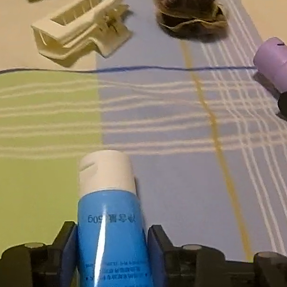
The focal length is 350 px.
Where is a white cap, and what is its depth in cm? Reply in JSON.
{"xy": [107, 173], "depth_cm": 15.4}
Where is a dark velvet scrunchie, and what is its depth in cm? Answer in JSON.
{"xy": [187, 5], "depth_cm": 25.6}
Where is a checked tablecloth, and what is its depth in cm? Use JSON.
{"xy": [9, 109], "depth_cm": 22.7}
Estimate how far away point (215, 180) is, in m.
0.197
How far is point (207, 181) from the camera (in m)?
0.197
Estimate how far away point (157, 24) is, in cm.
28.7
